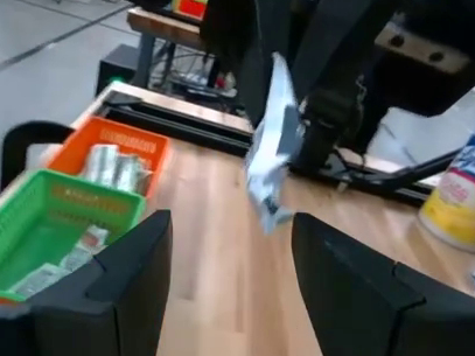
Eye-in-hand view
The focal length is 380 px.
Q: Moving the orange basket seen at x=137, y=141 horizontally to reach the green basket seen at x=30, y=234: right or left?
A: Left
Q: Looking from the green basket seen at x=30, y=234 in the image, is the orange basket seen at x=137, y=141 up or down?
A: Up
